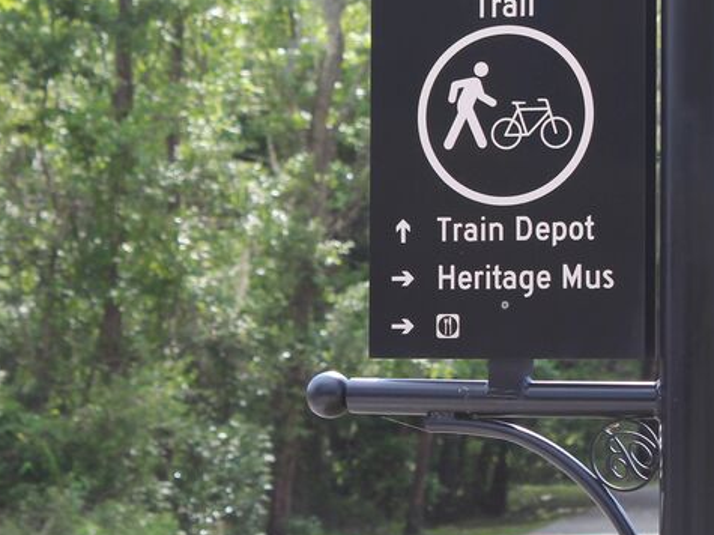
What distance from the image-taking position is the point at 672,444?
3302 millimetres

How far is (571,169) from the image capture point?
3425mm

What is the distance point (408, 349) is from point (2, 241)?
69.5ft

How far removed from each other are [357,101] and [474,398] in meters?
25.1

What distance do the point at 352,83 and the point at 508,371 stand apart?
83.5ft

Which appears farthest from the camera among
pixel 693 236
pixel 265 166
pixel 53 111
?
pixel 265 166

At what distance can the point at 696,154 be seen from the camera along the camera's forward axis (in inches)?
130

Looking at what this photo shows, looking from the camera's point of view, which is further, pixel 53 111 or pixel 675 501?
pixel 53 111

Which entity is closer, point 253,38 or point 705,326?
point 705,326

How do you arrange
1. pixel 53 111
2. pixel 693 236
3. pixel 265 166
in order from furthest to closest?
pixel 265 166
pixel 53 111
pixel 693 236

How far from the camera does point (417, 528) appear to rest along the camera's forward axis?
30454 millimetres

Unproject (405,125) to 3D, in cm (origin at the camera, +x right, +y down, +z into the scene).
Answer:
(8, -24, 348)

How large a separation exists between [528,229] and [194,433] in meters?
21.4

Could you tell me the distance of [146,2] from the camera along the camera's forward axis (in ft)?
81.0

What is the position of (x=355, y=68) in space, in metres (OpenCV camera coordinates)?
(-0.02, -2.79, 28.80)

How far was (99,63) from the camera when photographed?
24.9 meters

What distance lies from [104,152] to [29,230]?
1.37 m

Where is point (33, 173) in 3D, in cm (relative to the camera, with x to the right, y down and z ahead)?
(-391, -113, 2470)

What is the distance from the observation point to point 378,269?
3.49m

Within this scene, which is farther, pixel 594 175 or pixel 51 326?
pixel 51 326

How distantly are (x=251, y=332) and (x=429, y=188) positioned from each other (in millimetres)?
22548

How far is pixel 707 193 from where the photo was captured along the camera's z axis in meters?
3.30

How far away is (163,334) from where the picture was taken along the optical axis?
25638 millimetres
